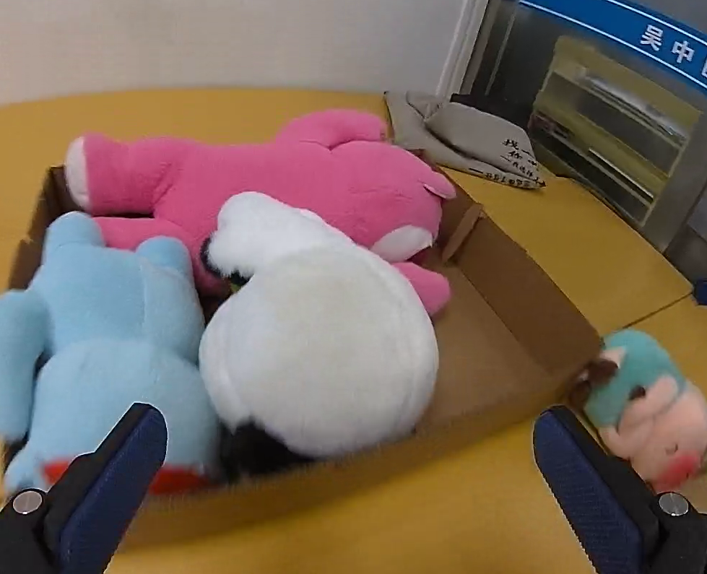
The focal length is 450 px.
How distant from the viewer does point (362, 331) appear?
0.23 metres

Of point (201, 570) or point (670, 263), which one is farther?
point (670, 263)

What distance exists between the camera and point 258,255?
0.27m

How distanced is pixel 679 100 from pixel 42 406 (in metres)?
1.09

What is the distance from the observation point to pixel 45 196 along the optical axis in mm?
347

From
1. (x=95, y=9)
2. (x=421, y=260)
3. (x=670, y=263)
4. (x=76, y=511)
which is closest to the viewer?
(x=76, y=511)

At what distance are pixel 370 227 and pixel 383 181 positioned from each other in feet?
0.15

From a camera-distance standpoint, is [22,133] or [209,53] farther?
[209,53]

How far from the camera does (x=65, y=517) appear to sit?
0.215 feet

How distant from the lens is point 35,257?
289mm

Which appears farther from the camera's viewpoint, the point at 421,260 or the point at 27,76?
the point at 27,76

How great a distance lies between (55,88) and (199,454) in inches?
34.33

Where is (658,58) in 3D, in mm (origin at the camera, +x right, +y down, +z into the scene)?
(662, -491, 702)

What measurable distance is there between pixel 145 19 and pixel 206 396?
0.83m

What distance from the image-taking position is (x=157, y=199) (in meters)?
0.38

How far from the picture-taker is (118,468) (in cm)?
8.5

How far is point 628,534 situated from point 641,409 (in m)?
0.34

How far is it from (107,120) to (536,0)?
106.1 centimetres

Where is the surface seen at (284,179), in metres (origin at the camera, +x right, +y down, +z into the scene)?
(-0.064, -0.100, 0.404)

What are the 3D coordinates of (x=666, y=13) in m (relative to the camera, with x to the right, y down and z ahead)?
(0.677, -0.585, 0.643)

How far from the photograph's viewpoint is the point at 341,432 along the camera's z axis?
22.0cm

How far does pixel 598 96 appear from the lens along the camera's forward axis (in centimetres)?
87.7

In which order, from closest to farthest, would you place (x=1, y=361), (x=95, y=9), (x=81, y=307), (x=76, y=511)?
(x=76, y=511), (x=1, y=361), (x=81, y=307), (x=95, y=9)
